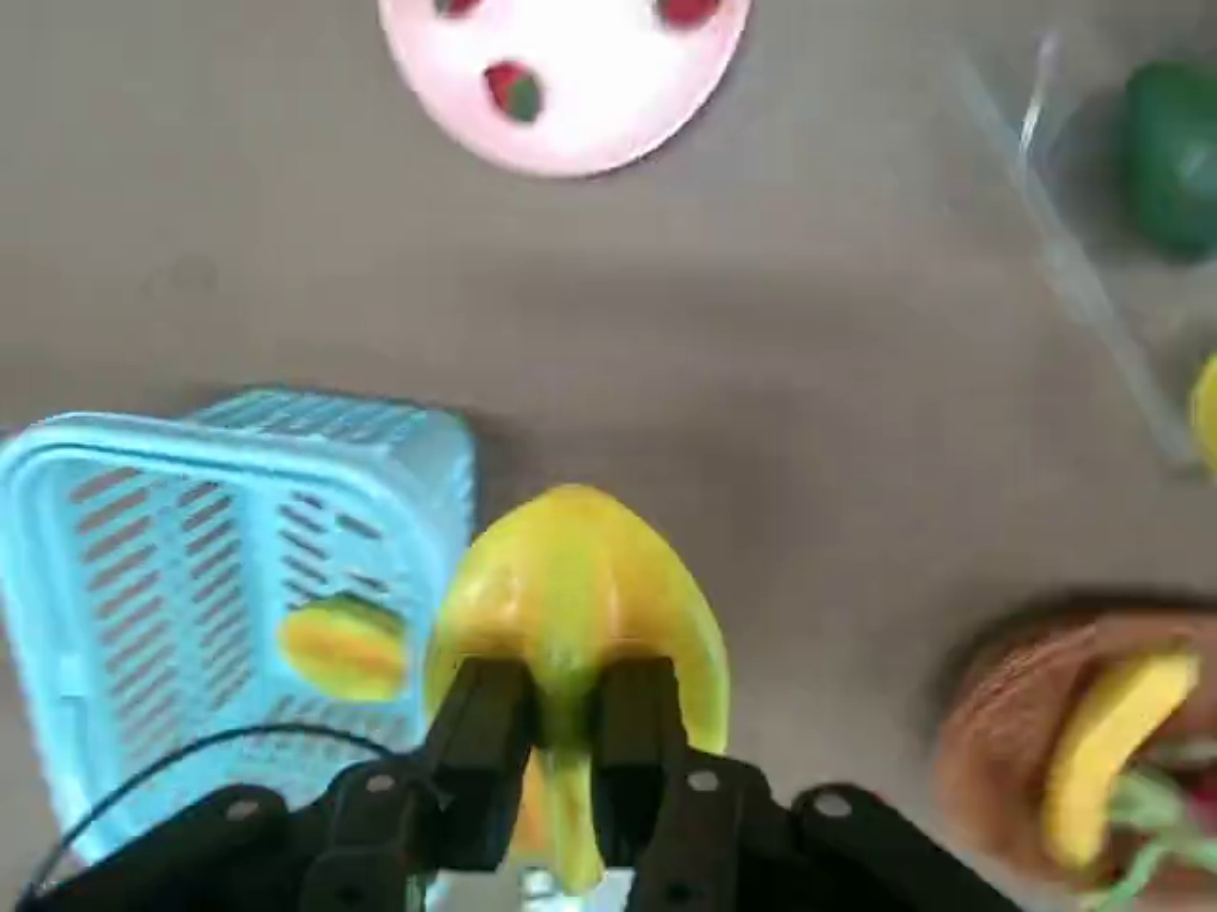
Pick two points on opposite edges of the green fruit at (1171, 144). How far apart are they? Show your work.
Physical size ≈ 8.6 cm
Endpoints: (1171, 63), (1171, 253)
Size in pixels = 253 - 63 = 190 px
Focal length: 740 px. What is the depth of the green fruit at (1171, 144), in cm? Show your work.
Distance from the camera = focal length × physical size / size in pixels = 740 × 8.6 / 190 = 33.5 cm
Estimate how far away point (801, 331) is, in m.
0.47
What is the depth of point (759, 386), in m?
0.48
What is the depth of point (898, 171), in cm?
42.5
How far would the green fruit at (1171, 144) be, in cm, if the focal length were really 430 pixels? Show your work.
Distance from the camera = focal length × physical size / size in pixels = 430 × 8.6 / 190 = 19.5 cm
